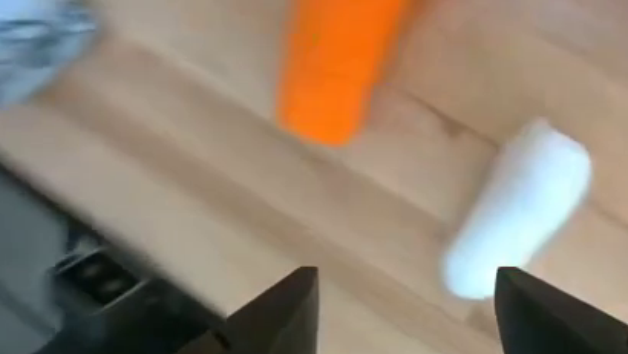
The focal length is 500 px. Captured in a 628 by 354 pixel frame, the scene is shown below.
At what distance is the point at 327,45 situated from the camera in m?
0.223

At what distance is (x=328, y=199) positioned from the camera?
31.9cm

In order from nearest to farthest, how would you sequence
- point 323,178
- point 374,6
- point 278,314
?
point 278,314, point 374,6, point 323,178

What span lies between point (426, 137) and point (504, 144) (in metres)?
0.043

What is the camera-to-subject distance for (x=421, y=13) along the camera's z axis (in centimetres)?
25.4

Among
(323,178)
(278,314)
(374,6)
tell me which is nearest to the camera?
(278,314)

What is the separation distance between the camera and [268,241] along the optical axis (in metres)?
0.349

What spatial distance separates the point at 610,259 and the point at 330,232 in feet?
0.551

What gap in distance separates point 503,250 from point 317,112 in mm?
108

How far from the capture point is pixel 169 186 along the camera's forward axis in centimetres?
35.7

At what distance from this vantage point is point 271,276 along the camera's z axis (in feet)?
1.176

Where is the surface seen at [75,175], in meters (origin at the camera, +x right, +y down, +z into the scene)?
(-0.176, 0.000, 0.394)

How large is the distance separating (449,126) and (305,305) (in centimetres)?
20.2

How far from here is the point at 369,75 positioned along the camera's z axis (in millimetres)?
221

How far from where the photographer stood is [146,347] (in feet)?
1.258

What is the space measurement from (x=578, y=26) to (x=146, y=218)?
1.011ft

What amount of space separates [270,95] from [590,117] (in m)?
0.170

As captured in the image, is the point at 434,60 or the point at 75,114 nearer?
the point at 434,60

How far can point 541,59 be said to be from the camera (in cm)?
23.4

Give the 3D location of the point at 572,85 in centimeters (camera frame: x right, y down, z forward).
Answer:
(12.5, -4.5, 23.2)

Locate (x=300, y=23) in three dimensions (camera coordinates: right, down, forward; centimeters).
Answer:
(-0.5, -6.7, 22.6)

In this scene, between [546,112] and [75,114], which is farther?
[75,114]

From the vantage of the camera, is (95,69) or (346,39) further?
(95,69)
